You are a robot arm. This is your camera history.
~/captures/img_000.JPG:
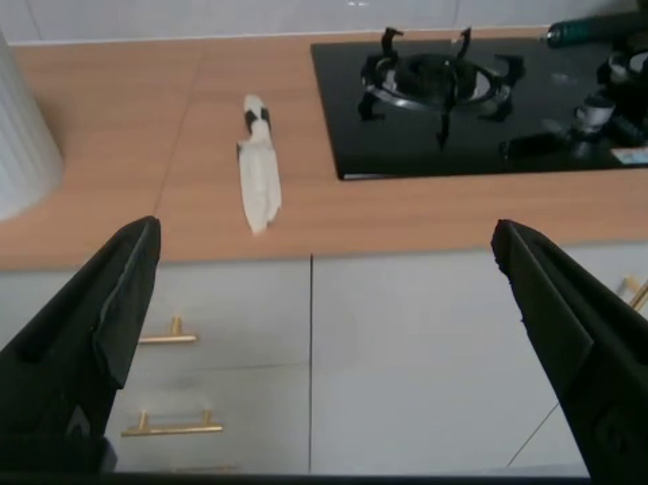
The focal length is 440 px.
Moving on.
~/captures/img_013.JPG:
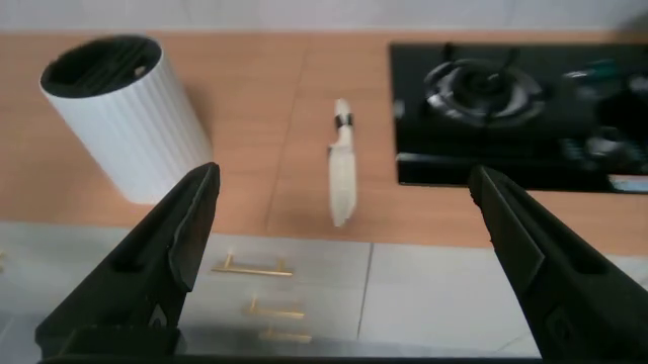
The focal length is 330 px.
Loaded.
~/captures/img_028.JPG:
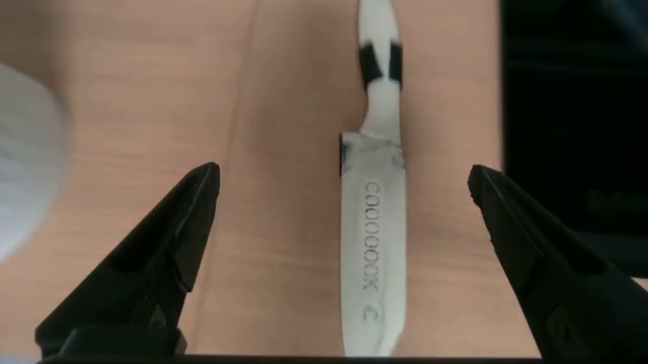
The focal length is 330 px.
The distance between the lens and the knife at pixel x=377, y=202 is 21.0 centimetres.
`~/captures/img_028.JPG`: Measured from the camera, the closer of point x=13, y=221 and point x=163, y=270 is point x=163, y=270.
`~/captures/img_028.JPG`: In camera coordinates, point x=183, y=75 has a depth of 25.6 centimetres.
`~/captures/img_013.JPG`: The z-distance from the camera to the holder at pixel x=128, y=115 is 38.9 centimetres.
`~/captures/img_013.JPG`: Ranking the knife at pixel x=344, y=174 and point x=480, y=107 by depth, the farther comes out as point x=480, y=107.
